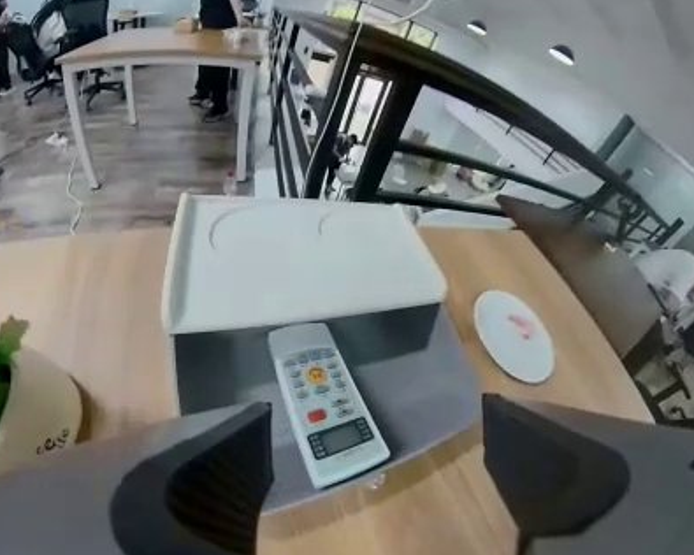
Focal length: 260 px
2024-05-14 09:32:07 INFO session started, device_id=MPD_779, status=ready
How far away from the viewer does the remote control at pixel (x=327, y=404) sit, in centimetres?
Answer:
19.0
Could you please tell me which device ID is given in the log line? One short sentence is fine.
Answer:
The device ID is MPD_779.
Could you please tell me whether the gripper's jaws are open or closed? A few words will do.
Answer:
The gripper is open.
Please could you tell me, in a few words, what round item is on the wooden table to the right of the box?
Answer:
A white plate
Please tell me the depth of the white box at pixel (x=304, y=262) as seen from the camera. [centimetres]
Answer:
23.4
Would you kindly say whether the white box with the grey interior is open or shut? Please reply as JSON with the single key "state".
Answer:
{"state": "open"}
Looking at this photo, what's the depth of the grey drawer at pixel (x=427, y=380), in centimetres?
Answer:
23.4
